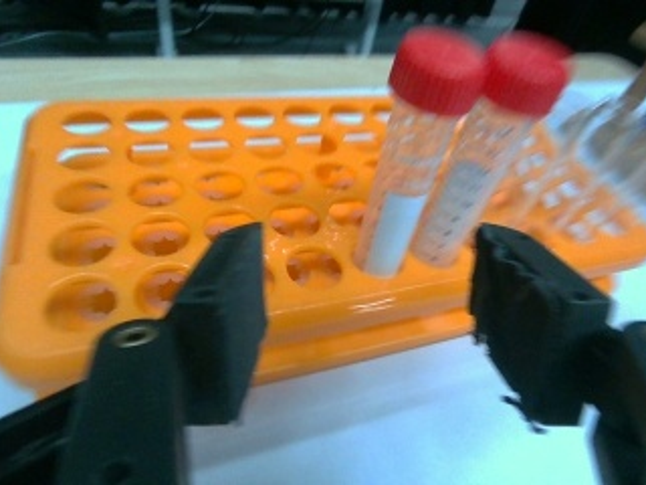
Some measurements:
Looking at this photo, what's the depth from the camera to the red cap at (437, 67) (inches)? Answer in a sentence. The distance between the lens and the red cap at (437, 67) is 3.8 inches.
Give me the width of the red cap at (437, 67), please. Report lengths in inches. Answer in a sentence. The real-world width of the red cap at (437, 67) is close to 0.8 inches.
